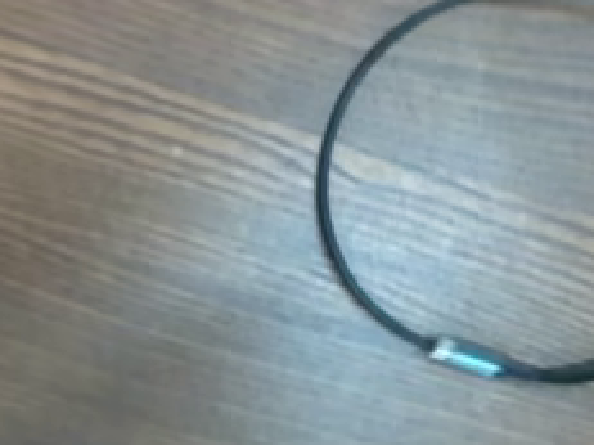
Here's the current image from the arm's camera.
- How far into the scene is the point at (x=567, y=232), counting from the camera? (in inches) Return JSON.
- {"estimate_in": 14.6}
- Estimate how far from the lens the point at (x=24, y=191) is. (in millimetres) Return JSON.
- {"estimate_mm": 345}
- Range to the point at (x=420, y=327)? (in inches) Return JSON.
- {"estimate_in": 14.2}
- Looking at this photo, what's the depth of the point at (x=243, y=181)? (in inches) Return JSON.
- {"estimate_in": 14.0}
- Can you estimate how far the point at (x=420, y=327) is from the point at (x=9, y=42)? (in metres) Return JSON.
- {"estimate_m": 0.208}
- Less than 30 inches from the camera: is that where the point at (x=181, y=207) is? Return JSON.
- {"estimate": true}
